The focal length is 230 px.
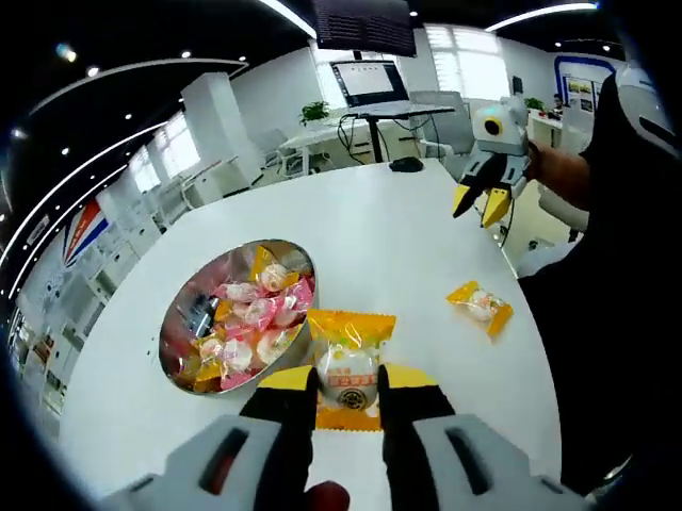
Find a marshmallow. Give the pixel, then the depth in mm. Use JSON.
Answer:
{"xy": [348, 372], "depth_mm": 101}

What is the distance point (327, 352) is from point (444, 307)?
18.1 centimetres

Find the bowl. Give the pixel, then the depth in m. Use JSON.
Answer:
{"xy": [176, 320], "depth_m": 0.205}

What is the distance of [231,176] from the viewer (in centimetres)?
322.9

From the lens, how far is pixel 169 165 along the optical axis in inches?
151.98

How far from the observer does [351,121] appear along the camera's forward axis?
7.270ft

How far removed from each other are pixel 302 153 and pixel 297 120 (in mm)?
2536

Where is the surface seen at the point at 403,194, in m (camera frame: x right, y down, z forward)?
(0.124, -0.147, 0.479)

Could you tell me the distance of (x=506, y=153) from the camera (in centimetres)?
22.8

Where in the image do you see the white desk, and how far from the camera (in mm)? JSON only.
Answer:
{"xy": [394, 245], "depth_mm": 349}

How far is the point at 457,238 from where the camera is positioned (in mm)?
325

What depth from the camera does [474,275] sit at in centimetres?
26.3

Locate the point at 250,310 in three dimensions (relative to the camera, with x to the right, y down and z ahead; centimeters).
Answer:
(-10.5, 5.5, 22.3)

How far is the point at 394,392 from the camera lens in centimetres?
8.0

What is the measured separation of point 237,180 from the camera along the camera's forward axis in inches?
131.71

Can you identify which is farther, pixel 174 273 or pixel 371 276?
pixel 174 273

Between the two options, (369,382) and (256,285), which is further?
(256,285)

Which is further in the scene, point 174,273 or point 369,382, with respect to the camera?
point 174,273

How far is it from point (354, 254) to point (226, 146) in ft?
13.389

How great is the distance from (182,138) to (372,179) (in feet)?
17.887
